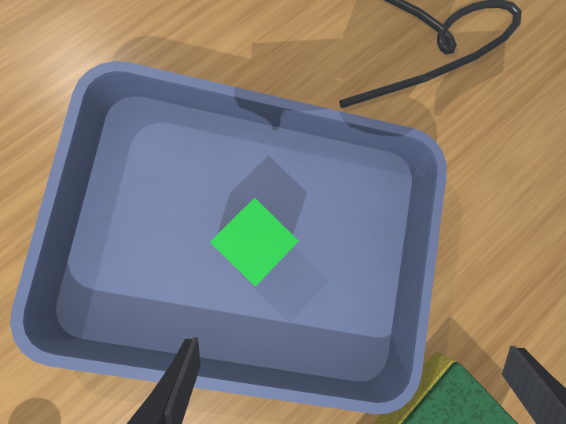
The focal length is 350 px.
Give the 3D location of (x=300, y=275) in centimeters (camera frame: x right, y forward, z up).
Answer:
(1.4, 27.5, -5.0)

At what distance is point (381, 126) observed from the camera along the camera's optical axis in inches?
10.05

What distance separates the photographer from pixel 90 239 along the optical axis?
0.851 feet

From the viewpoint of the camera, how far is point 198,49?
28.9 cm

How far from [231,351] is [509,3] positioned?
1.269 ft

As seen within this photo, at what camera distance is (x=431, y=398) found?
0.811ft

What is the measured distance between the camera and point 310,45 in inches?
11.85

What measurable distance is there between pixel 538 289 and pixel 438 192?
0.460ft

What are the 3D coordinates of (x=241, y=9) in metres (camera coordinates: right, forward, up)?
(-0.035, 0.297, 0.170)

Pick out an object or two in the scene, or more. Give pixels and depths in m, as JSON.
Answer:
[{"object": "tray", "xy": [163, 271], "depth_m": 0.263}, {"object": "cube", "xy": [254, 242], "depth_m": 0.232}]

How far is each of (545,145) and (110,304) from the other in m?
0.39

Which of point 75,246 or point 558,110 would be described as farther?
point 558,110

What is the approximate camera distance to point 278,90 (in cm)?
29.3

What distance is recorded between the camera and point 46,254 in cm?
22.6

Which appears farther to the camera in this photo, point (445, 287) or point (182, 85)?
point (445, 287)

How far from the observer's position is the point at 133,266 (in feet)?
0.86

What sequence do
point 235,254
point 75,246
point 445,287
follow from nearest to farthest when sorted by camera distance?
point 235,254 < point 75,246 < point 445,287

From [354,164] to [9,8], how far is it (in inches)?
11.68
